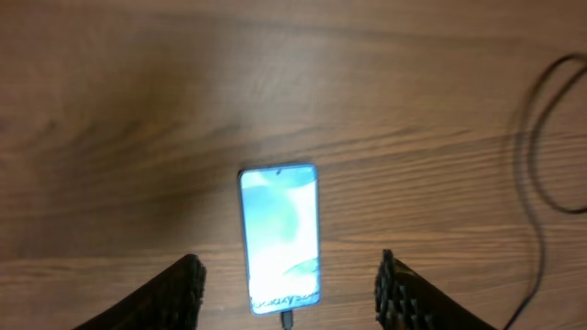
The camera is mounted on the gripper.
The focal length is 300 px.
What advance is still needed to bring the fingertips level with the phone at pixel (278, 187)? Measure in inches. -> 7 in
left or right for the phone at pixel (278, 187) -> left
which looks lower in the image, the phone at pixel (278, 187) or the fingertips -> the fingertips
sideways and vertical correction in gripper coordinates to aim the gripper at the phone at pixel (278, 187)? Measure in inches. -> 1 in to the left and 3 in down
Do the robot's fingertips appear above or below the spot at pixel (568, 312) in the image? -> above
